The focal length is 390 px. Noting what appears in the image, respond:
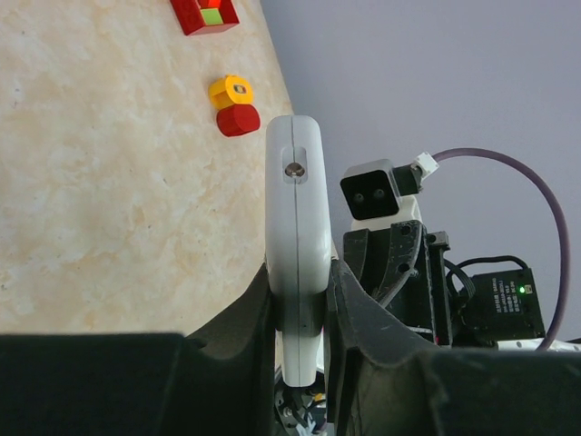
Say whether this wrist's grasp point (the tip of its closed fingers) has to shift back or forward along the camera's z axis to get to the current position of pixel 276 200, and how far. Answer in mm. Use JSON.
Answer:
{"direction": "back", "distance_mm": 42}

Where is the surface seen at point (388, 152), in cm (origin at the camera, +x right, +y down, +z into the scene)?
(19.4, -12.9, 76.1)

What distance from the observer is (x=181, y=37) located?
519 mm

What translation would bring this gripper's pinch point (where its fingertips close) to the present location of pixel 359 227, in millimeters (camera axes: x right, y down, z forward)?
(51, -11, 173)

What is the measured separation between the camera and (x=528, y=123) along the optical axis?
2.106 feet

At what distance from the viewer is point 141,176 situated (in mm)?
424

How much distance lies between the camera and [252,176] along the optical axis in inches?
23.69

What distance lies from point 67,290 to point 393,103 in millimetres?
614

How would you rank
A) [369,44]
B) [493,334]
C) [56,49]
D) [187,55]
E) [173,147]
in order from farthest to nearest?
[369,44] > [187,55] > [173,147] > [56,49] > [493,334]

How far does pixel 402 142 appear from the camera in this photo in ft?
2.443

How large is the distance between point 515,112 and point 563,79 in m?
0.081

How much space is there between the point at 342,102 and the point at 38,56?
537 mm

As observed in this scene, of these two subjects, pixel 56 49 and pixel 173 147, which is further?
pixel 173 147

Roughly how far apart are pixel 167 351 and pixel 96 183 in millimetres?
388

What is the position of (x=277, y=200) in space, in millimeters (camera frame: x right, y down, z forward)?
(-3, -5, 107)

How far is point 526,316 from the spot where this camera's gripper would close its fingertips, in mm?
233

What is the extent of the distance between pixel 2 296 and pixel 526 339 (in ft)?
1.302

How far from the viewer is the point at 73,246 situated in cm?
34.8

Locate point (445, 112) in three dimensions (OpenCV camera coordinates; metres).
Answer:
(0.280, -0.191, 0.695)

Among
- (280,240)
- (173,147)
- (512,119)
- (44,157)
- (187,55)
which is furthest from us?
(512,119)

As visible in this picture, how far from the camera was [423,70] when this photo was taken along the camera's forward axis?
690 mm

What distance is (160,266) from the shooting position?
42.4 centimetres

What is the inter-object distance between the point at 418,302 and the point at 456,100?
541 mm

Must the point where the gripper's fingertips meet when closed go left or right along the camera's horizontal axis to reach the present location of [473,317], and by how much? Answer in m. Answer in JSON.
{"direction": "right", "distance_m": 0.142}

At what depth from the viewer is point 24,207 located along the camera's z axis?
0.320 metres

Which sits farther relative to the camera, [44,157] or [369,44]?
[369,44]
